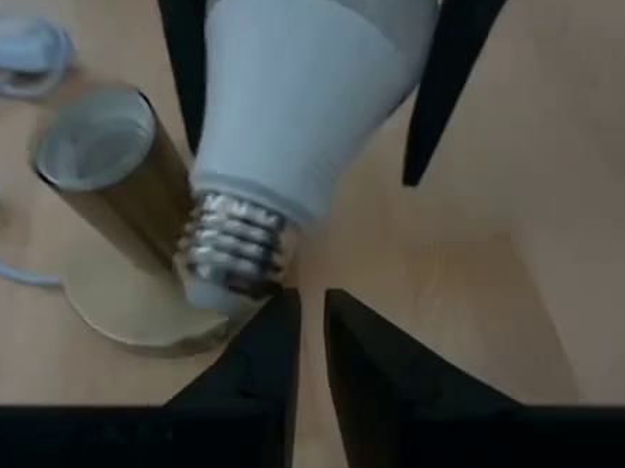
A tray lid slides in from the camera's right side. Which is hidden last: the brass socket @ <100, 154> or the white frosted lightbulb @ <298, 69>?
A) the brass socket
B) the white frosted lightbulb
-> A)
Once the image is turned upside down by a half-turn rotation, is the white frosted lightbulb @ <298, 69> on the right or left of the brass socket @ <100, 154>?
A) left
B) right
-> A)
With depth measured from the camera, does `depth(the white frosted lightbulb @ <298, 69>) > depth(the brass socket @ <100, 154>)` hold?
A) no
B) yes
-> A)
